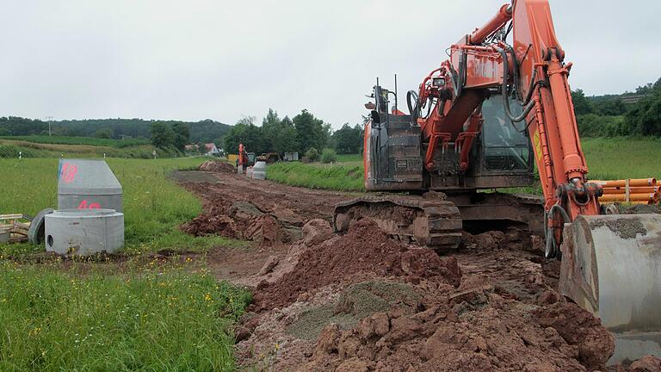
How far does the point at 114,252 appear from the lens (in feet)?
30.7

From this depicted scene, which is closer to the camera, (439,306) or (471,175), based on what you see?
(439,306)

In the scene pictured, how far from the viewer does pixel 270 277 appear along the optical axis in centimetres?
704

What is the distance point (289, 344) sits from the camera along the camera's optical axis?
13.9 ft

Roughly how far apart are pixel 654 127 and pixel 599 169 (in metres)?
15.6

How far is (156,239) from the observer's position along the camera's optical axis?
34.3ft

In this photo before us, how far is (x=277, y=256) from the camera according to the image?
829 cm

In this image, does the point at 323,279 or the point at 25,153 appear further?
the point at 25,153

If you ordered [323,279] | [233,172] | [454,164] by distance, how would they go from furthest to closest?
[233,172] → [454,164] → [323,279]

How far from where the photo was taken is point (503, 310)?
3971 millimetres

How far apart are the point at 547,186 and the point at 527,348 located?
7.08ft

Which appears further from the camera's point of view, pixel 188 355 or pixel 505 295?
pixel 505 295

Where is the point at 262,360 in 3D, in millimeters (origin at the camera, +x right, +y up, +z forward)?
(-482, -1245, 4047)

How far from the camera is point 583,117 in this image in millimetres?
44969

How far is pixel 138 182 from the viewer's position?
22.1 meters

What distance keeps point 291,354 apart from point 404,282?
131 cm

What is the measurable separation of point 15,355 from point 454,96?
5.94 meters

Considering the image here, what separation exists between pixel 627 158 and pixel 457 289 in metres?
26.2

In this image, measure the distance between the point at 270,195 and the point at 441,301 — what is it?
60.0 feet

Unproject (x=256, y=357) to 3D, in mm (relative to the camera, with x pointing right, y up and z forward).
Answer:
(-545, -1258, 4152)

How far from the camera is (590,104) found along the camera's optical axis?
53500mm

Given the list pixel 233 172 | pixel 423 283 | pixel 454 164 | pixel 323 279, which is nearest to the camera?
pixel 423 283

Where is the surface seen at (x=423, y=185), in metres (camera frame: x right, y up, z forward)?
(1.51, 0.01, 9.24)
